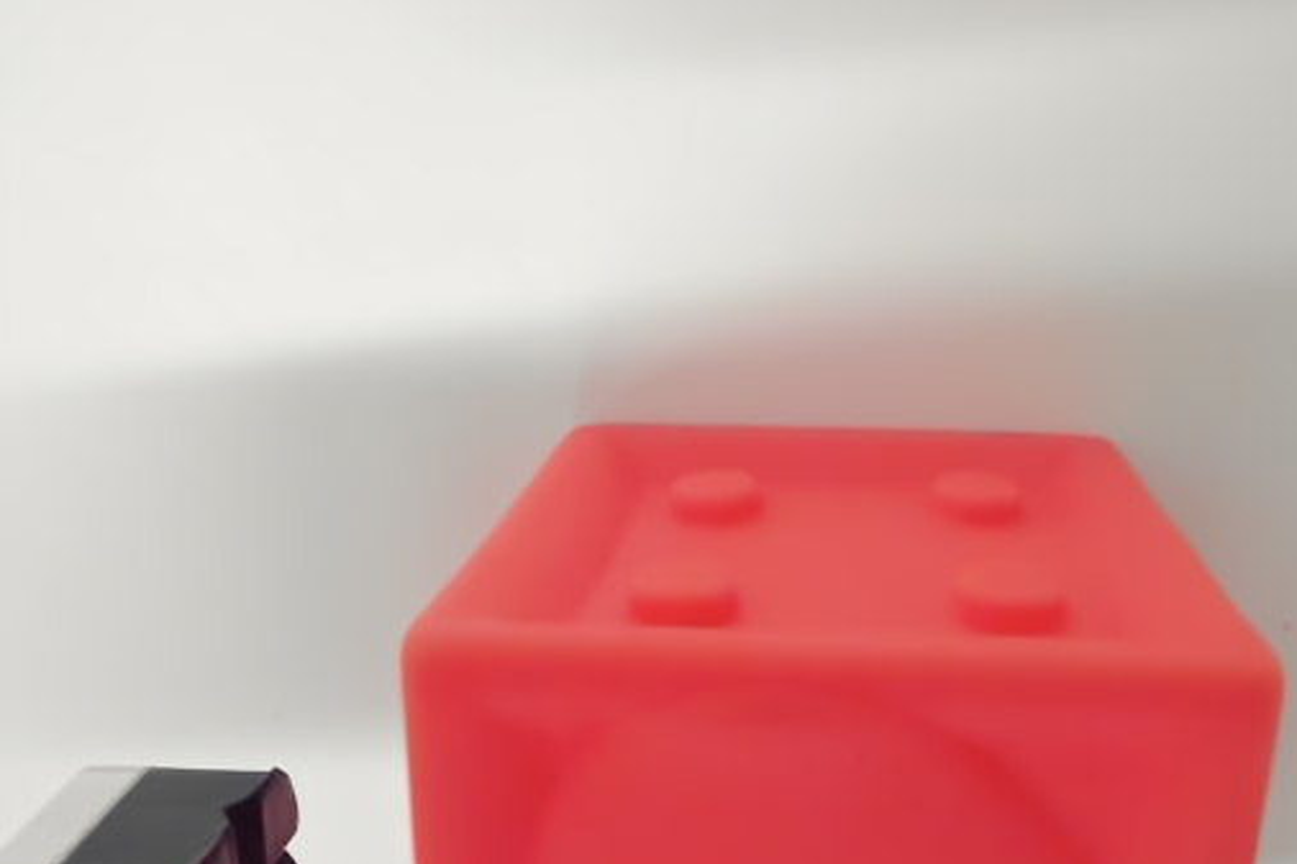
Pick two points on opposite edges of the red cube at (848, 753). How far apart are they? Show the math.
Actual size ≈ 5.3 cm
Opposite edges: (411, 753), (1270, 753)
Apparent size = 1270 - 411 = 859 px
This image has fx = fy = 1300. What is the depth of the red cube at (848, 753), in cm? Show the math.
Depth = focal length × actual size / apparent size = 1300 × 5.3 / 859 = 8.0 cm
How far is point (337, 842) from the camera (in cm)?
14.2
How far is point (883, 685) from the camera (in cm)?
8.0
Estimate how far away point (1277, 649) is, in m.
0.135
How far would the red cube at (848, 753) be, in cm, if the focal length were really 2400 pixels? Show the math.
Depth = focal length × actual size / apparent size = 2400 × 5.3 / 859 = 14.8 cm
